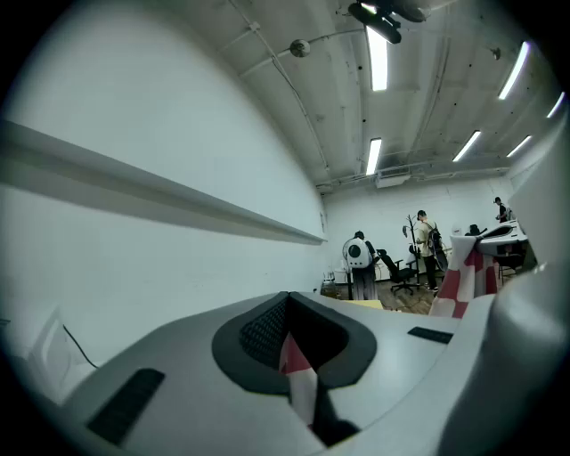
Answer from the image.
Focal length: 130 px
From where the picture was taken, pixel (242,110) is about 100 cm away.
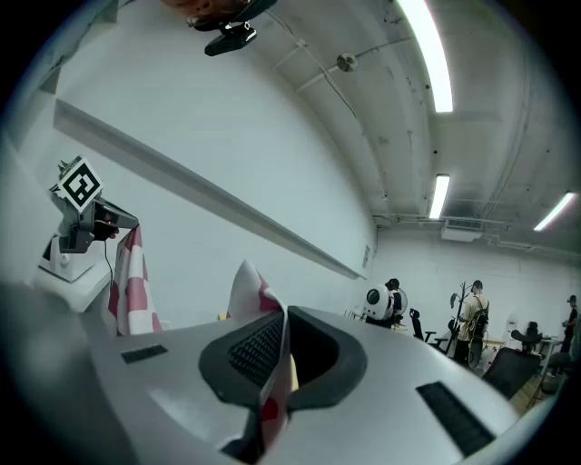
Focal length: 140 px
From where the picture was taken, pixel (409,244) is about 295 cm away.
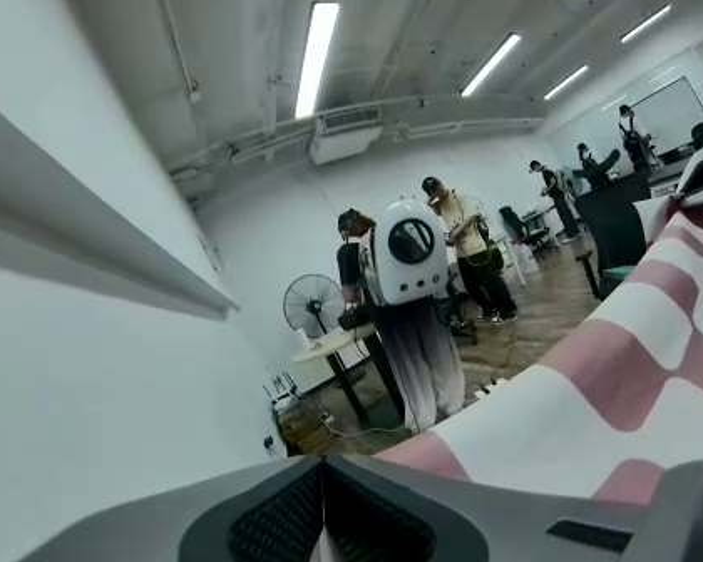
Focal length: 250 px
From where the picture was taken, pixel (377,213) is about 374 cm away.
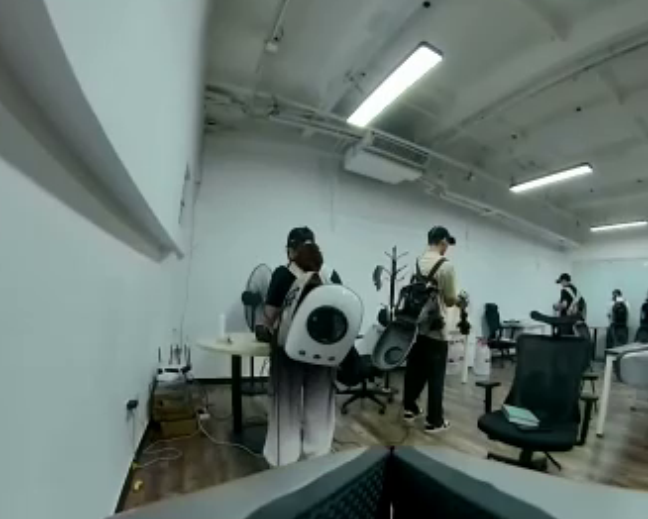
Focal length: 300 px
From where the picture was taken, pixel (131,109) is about 92 cm away.
